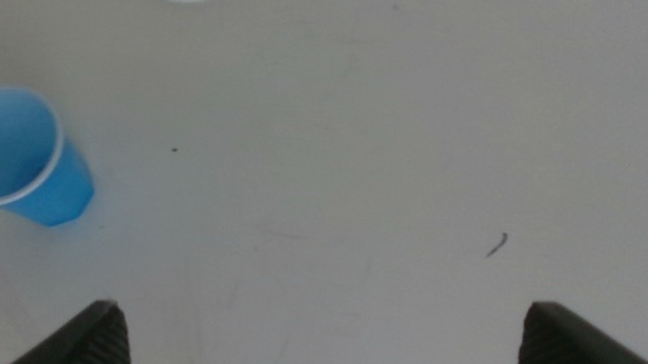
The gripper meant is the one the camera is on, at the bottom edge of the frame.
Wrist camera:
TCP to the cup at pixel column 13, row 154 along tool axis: 27 cm
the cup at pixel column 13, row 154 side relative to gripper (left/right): left
